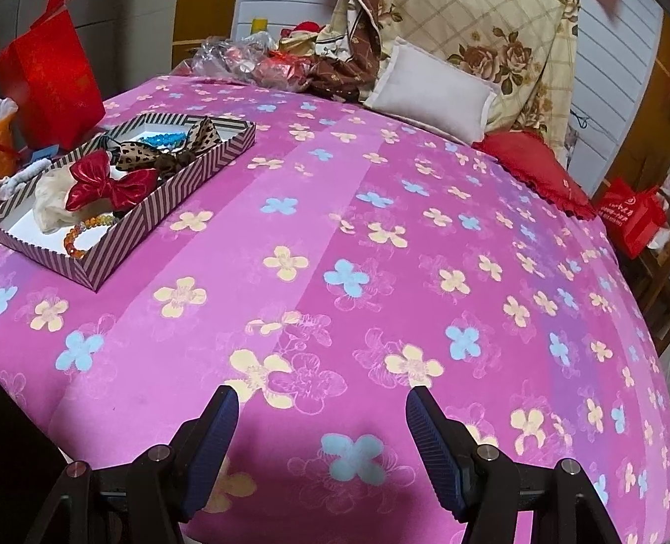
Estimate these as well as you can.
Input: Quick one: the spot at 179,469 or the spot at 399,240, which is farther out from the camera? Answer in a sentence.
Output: Comparing the spot at 179,469 and the spot at 399,240, the more distant object is the spot at 399,240.
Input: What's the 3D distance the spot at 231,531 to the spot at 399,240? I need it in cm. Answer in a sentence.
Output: Between the spot at 231,531 and the spot at 399,240, the distance is 29.7 cm.
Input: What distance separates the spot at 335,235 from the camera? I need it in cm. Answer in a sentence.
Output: The distance between the lens and the spot at 335,235 is 30.0 cm.
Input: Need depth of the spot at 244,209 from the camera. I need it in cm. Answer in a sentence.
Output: The spot at 244,209 is at a depth of 30.1 cm.
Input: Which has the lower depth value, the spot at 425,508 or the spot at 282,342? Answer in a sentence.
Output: In the depth comparison of the spot at 425,508 and the spot at 282,342, the closer one is the spot at 425,508.
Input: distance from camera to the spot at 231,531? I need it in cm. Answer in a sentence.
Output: The spot at 231,531 has a depth from the camera of 10.9 cm.
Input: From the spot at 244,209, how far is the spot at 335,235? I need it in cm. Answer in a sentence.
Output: distance from the spot at 244,209 to the spot at 335,235 is roughly 9.8 cm
